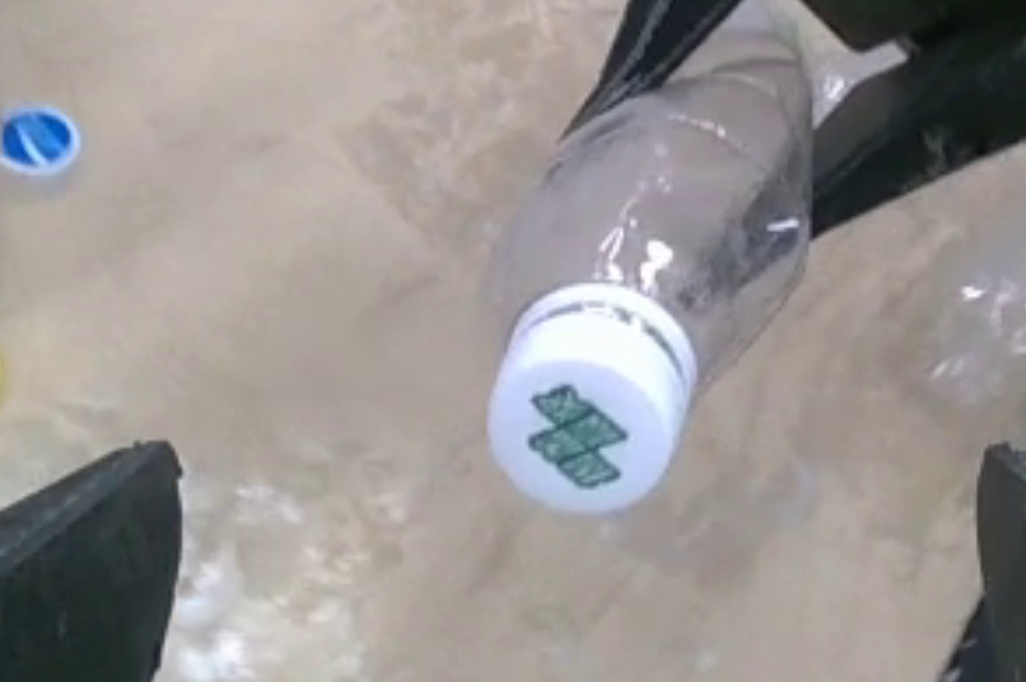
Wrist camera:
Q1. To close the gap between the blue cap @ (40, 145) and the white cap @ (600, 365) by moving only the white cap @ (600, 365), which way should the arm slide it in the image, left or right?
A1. Left.

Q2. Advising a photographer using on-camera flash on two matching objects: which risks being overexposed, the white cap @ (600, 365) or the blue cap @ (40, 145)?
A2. The white cap.

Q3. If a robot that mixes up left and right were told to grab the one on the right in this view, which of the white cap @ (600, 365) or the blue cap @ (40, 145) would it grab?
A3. The blue cap.

